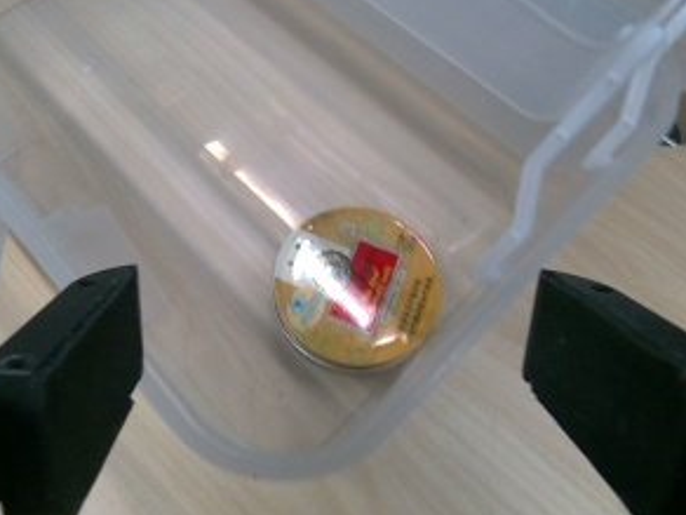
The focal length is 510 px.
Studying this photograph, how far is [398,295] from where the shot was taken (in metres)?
0.217

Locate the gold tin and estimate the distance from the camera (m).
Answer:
(355, 288), 0.216 m

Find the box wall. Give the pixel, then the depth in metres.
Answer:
[257,445], 0.209 metres

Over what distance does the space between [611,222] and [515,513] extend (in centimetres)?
15.1

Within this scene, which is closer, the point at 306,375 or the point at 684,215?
the point at 306,375

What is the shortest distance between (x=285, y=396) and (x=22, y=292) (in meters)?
0.132

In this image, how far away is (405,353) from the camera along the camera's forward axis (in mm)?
210

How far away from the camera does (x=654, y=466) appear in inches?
2.82

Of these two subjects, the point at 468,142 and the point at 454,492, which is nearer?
the point at 454,492

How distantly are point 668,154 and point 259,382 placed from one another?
25.0cm

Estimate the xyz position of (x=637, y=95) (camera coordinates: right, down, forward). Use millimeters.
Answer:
(89, -50, 167)

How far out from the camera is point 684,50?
32.1 cm

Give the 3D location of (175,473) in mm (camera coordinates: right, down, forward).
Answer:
(-68, 88, 201)

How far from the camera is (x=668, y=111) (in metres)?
0.169

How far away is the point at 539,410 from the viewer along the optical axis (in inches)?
9.08

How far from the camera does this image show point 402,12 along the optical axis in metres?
0.313

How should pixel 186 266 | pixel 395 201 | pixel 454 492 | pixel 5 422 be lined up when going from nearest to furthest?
1. pixel 5 422
2. pixel 454 492
3. pixel 186 266
4. pixel 395 201

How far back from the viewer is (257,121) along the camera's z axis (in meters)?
0.274

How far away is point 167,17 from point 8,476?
0.300 metres
